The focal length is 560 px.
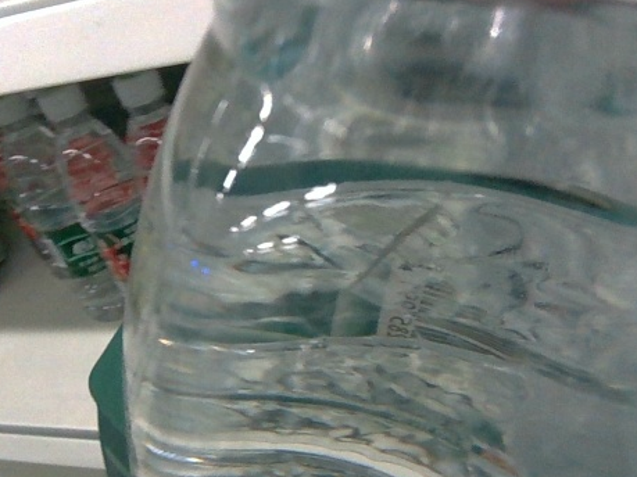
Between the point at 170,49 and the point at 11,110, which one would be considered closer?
the point at 170,49

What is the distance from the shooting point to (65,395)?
462mm

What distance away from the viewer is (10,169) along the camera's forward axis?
0.452 meters

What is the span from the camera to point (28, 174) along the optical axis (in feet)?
1.471

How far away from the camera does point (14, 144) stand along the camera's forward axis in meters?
0.444

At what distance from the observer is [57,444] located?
1.410 feet

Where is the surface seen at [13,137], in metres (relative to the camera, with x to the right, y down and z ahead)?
(-0.249, -0.082, 0.443)

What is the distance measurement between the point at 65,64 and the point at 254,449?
19.2 cm

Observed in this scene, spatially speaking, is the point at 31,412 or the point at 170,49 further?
the point at 31,412

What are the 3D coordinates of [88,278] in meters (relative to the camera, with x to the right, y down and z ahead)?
(-0.212, 0.037, 0.498)

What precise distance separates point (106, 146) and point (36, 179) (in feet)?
0.264

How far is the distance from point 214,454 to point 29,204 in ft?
1.483

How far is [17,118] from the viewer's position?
0.435 metres

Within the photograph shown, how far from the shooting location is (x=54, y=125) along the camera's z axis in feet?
1.353

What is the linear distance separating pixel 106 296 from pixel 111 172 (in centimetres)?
14.5

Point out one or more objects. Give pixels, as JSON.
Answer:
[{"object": "water", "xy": [418, 336]}]

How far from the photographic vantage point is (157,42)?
21.0 cm
